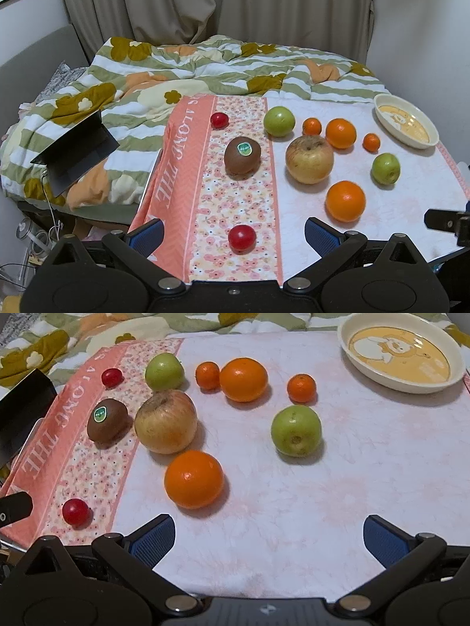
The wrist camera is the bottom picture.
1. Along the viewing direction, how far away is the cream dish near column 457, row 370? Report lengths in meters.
0.360
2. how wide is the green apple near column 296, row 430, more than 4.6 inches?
Nope
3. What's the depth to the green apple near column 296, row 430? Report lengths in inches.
11.4
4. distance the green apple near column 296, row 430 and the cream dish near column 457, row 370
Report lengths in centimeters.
27.9
